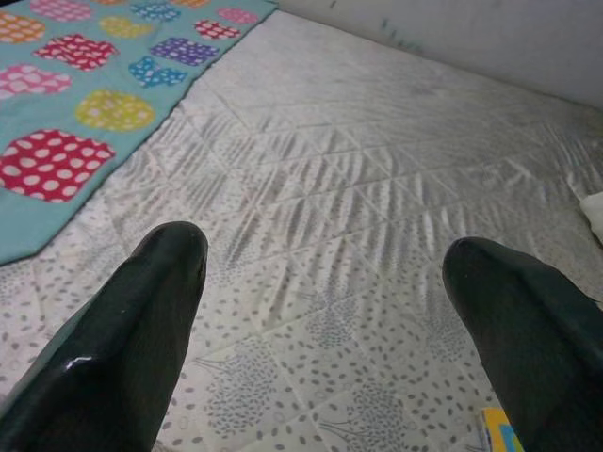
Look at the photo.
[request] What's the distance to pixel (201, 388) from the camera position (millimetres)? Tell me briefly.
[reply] The z-distance from the camera to pixel (201, 388) is 394 mm.
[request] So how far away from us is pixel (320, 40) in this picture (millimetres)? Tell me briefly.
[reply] The z-distance from the camera to pixel (320, 40) is 1192 mm.
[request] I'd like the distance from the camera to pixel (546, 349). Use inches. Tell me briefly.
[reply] Measured from the camera, pixel (546, 349) is 2.5 in away.
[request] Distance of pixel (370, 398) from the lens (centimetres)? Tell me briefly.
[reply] Pixel (370, 398) is at a depth of 42.4 cm.
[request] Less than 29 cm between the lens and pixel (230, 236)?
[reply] no
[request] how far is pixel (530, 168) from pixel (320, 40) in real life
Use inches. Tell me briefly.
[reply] The distance separating pixel (320, 40) and pixel (530, 168) is roughly 28.1 in.
